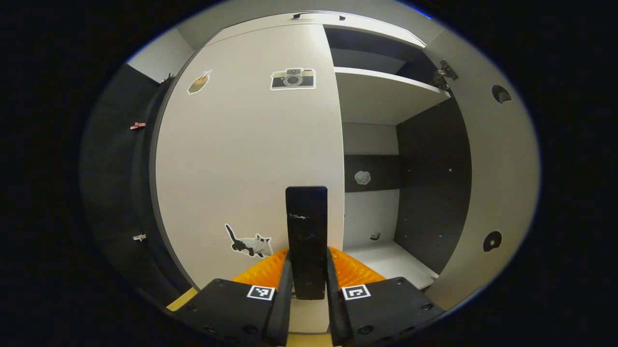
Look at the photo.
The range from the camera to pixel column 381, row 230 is 17.8 inches.
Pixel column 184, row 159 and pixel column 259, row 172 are 4.2 inches apart.
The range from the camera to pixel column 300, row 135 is 5.6 inches.
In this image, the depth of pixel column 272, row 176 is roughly 5.7 inches.
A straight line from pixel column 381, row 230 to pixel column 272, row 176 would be 18.4 inches long.
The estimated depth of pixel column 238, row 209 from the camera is 5.8 inches.
